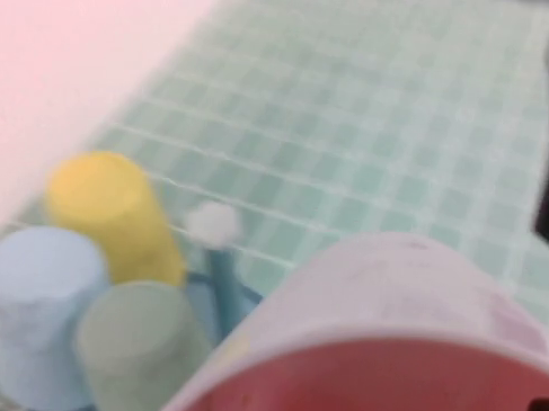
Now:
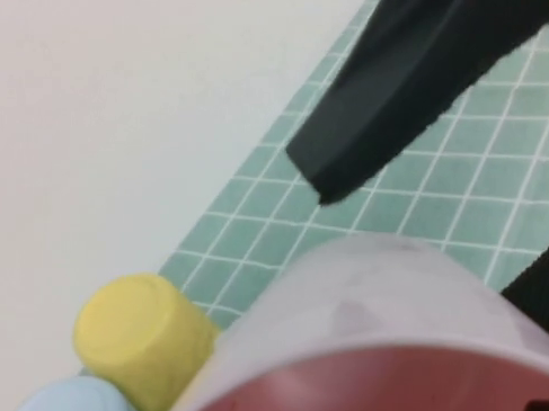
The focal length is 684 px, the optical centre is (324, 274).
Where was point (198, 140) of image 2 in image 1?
[125, 55]
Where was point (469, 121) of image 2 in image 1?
[367, 99]
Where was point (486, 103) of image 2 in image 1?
[382, 88]
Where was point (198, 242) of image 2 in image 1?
[111, 150]
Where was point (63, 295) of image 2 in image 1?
out of view
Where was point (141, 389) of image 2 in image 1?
[107, 249]
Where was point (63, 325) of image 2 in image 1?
out of view
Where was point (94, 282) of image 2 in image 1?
[10, 163]
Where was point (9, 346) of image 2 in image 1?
out of view
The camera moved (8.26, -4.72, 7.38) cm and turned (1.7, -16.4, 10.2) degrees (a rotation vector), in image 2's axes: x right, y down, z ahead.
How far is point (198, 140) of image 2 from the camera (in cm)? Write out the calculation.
Match in image 1: (125, 55)
Lens distortion: small
Corrected for the turn = (125, 55) rotated by (-1.7, 16.4, -10.2) degrees = (294, 106)
Parallax in x = 294 - 198 = 96 px
Pixels from centre = 294 - 324 = -30 px
Depth = (focal length × move right - pixels from centre × move ahead) / parallax = (684 × 8.26 - (-30) × 7.38) / 96 = (5649.84 - (-221.4)) / 96 = 5871.24 / 96 = 61.2 cm
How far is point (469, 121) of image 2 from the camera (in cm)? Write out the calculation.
Match in image 1: (367, 99)
Lens distortion: small
Corrected for the turn = (367, 99) rotated by (-1.7, 16.4, -10.2) degrees = (538, 89)
Parallax in x = 538 - 469 = 69 px
Pixels from centre = 538 - 324 = 214 px
Depth = (focal length × move right - pixels from centre × move ahead) / parallax = (684 × 8.26 - 214 × 7.38) / 69 = (5649.84 - 1579.32) / 69 = 4070.52 / 69 = 59.0 cm
